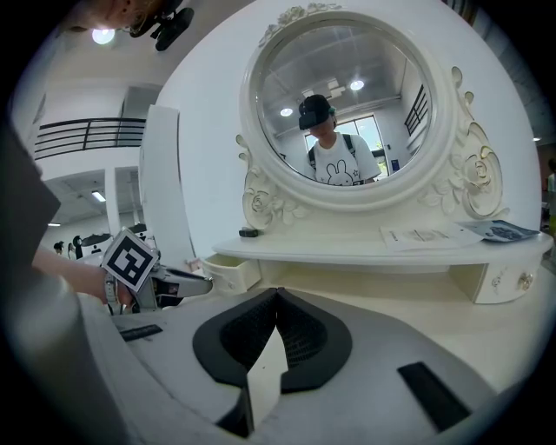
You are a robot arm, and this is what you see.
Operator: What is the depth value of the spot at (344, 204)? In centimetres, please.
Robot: 23.5 centimetres
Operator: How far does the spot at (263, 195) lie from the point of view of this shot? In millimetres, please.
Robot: 339 millimetres
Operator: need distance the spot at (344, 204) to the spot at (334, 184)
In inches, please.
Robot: 2.0 inches
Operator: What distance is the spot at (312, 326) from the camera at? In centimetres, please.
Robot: 6.5 centimetres
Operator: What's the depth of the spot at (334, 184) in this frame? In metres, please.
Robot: 0.259 metres
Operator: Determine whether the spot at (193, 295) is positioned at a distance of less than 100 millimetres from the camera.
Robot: no
